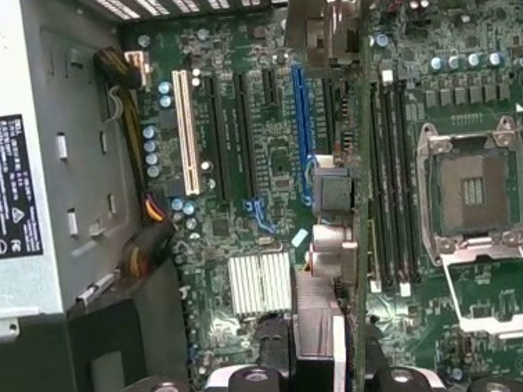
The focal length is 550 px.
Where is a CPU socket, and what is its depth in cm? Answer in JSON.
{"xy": [471, 172], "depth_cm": 38.7}
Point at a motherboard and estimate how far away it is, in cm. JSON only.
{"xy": [483, 64], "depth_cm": 38.1}
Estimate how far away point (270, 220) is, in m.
0.391
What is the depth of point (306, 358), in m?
0.124
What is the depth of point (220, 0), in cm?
34.6
